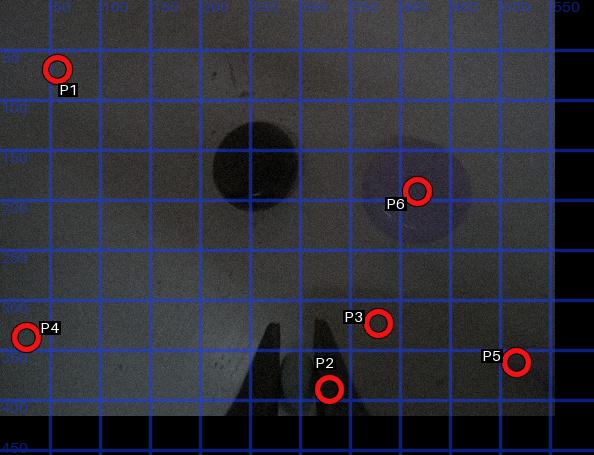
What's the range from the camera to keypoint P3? 112mm
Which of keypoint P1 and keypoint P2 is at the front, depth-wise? keypoint P2
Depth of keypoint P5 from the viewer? 93mm
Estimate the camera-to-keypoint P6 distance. 103mm
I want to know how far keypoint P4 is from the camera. 155mm
